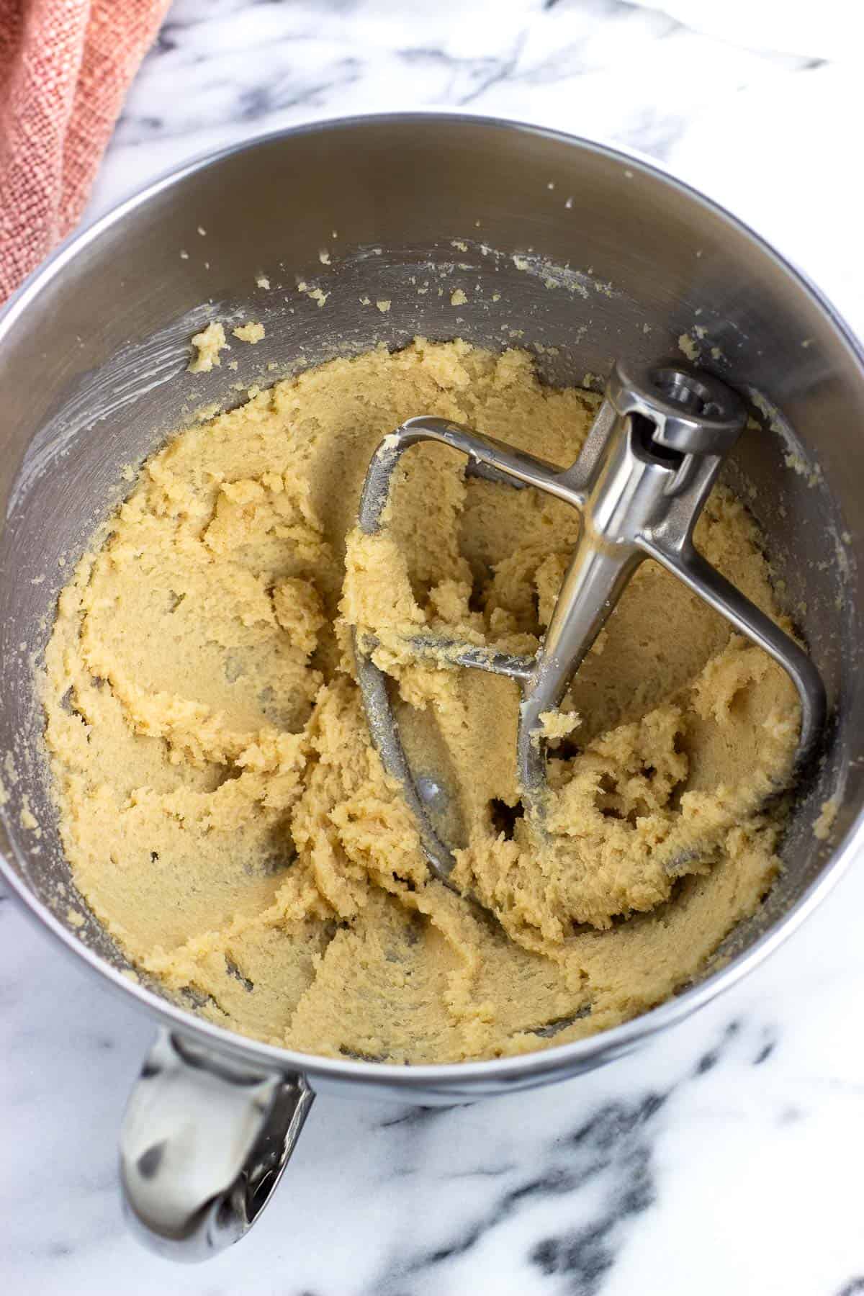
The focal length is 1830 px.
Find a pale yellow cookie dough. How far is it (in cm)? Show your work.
Pixel: (299, 780)
Edges: (82, 563), (750, 910)
Size in the image = sqrt((750 - 82)^2 + (910 - 563)^2) = 753 px
True size ≈ 21.6 cm
Depth = focal length * true size / size in the image = 1830 * 21.6 / 753 = 52.5 cm
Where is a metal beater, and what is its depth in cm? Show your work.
Pixel: (618, 533)
Edges: (405, 793), (727, 389)
Size in the image = sqrt((727 - 405)^2 + (793 - 389)^2) = 517 px
True size ≈ 13.4 cm
Depth = focal length * true size / size in the image = 1830 * 13.4 / 517 = 47.4 cm
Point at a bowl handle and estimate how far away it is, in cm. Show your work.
Pixel: (204, 1147)
Edges: (167, 1256), (235, 1062)
Size in the image = sqrt((235 - 167)^2 + (1256 - 1062)^2) = 206 px
True size ≈ 4.6 cm
Depth = focal length * true size / size in the image = 1830 * 4.6 / 206 = 40.9 cm
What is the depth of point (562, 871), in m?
0.512
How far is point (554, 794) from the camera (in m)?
0.522
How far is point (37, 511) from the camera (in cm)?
48.7
